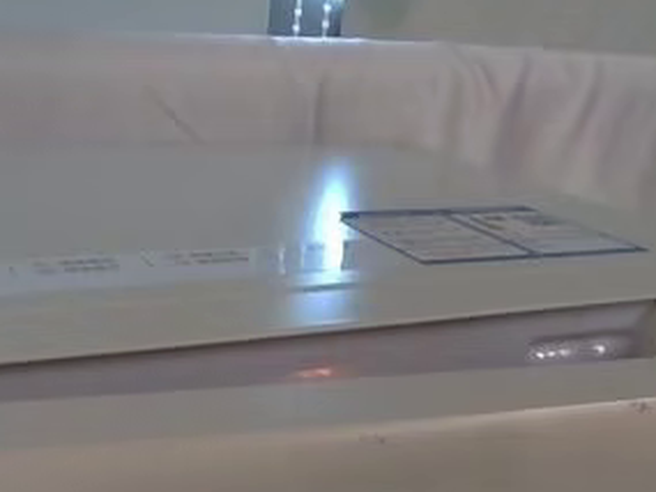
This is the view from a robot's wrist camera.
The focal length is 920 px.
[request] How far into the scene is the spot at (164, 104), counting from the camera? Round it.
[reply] 50 cm
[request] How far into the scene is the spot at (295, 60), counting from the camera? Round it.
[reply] 53 cm
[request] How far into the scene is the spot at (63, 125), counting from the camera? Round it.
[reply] 48 cm
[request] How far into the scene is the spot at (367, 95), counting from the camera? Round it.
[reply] 55 cm
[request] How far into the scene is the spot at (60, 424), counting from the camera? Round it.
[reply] 17 cm
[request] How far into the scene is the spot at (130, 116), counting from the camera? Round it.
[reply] 49 cm
